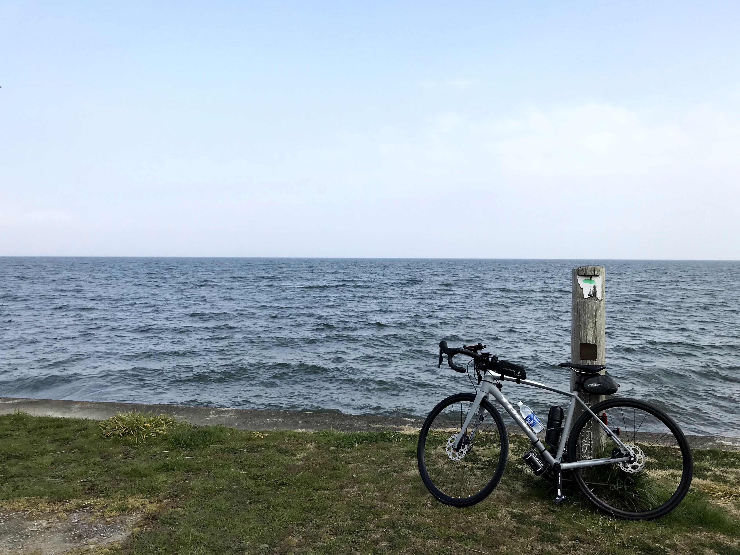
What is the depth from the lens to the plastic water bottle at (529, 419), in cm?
383.8
